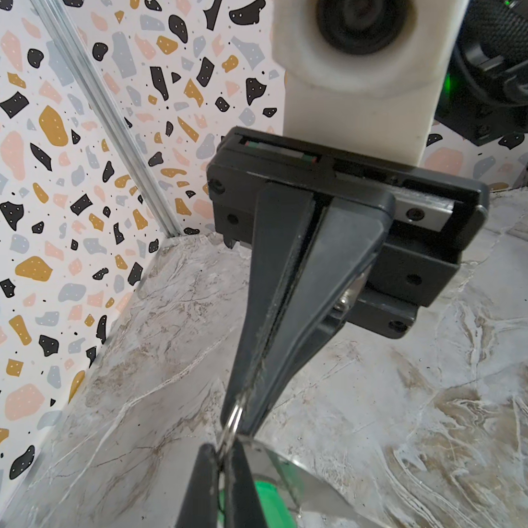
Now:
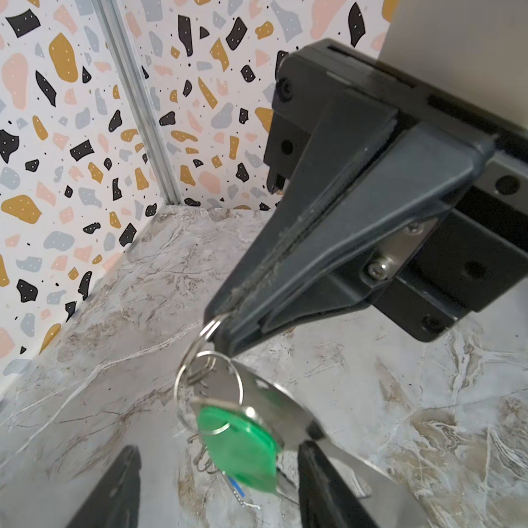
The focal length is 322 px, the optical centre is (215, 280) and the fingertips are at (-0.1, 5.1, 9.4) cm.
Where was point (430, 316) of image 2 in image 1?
[394, 320]
